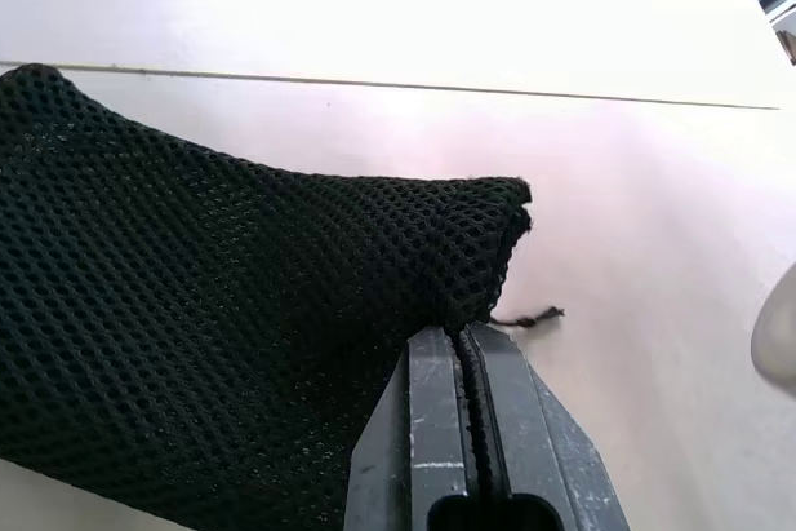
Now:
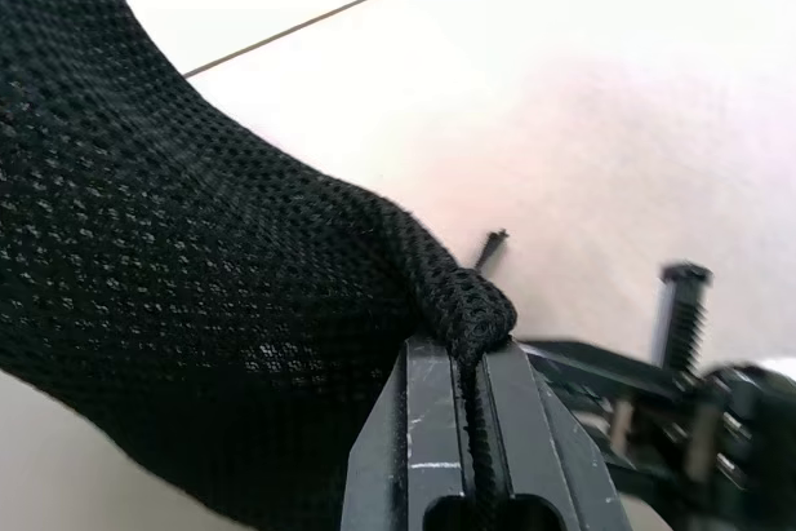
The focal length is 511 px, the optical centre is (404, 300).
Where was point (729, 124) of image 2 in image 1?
[761, 270]
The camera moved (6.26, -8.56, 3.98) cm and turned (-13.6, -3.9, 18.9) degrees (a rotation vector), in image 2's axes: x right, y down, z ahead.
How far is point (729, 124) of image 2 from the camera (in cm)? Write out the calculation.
In image 1: (761, 270)
Lens distortion: small
Without the rotation = (761, 270) rotated by (13.6, 3.9, -18.9) degrees = (790, 3)
Parallax in y = 3 - 124 = -121 px
Pixels from centre = 3 - 300 = -297 px
Depth = (focal length · move down - pixels from centre · move ahead) / parallax = (511 · (-8.56) - (-297) · 3.98) / (-121) = (-4374.16 - (-1182.06)) / (-121) = -3192.1 / (-121) = 26.4 cm
